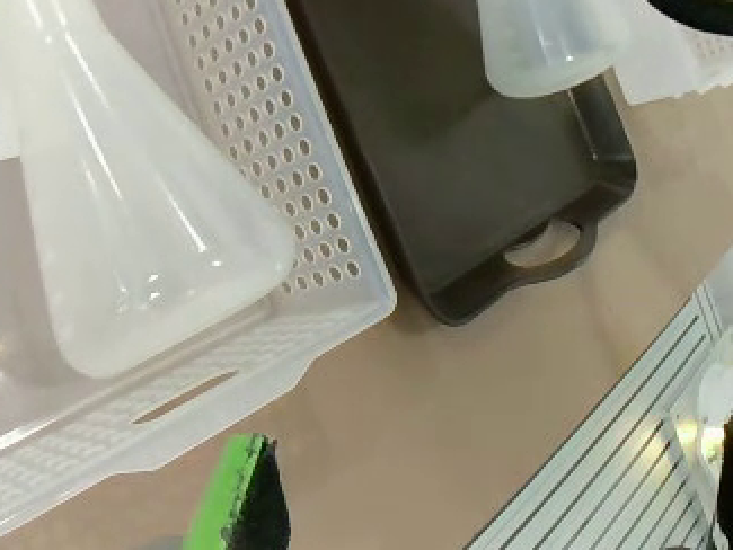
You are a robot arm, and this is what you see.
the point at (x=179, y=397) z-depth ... 35.5 cm
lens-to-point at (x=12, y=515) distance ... 23.9 cm
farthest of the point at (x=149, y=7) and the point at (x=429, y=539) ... the point at (x=429, y=539)
